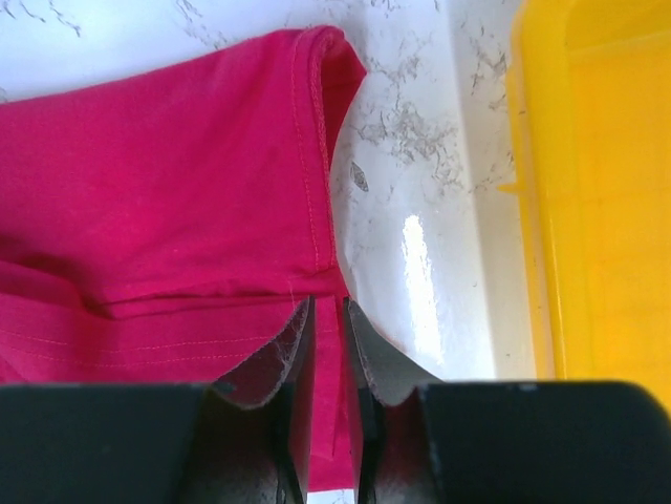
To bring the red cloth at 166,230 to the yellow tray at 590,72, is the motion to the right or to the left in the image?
Right.
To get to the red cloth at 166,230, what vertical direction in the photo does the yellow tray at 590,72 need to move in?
Down.
